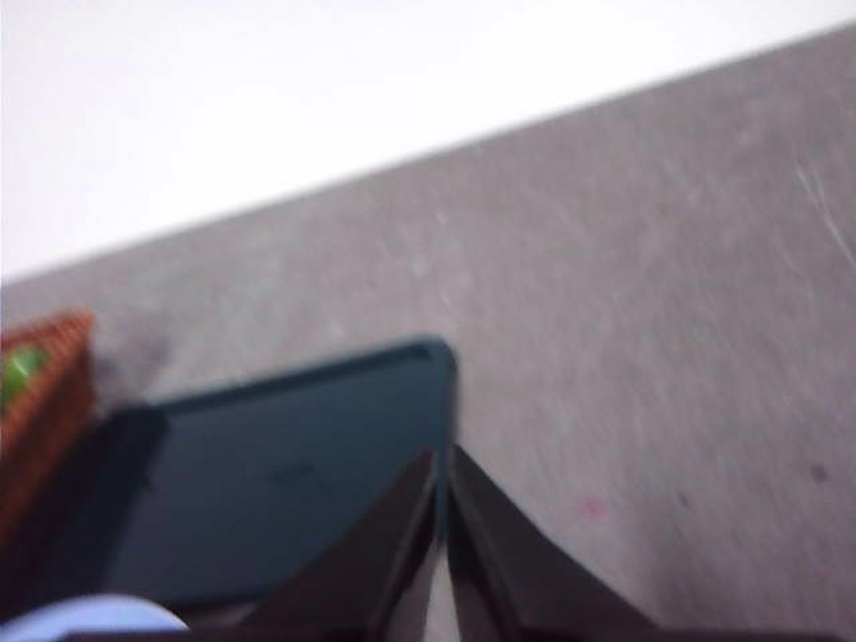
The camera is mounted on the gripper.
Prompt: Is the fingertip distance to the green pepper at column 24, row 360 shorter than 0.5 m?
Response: Yes

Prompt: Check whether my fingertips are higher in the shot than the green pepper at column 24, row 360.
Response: No

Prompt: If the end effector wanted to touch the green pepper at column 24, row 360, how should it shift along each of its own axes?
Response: Left by 0.272 m, then down by 0.097 m, then forward by 0.257 m

